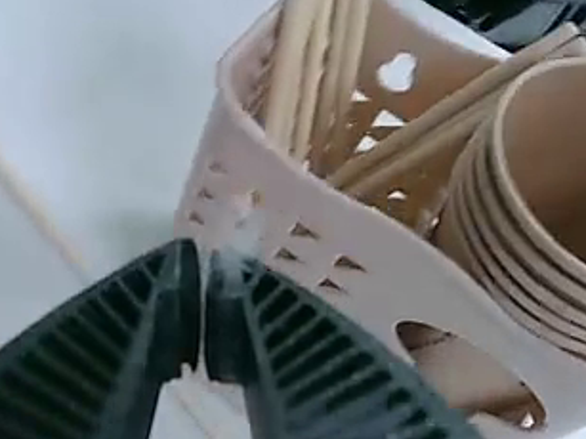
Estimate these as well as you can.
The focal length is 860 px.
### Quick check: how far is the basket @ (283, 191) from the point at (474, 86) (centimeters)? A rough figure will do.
~7 centimeters.

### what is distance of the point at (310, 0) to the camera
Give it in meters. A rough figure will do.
~0.25 meters.

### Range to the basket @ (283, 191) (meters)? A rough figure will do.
~0.25 meters.

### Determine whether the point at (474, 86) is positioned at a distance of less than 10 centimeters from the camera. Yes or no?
No.

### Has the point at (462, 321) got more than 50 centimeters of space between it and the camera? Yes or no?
No.

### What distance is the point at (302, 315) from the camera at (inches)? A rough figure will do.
~5 inches.

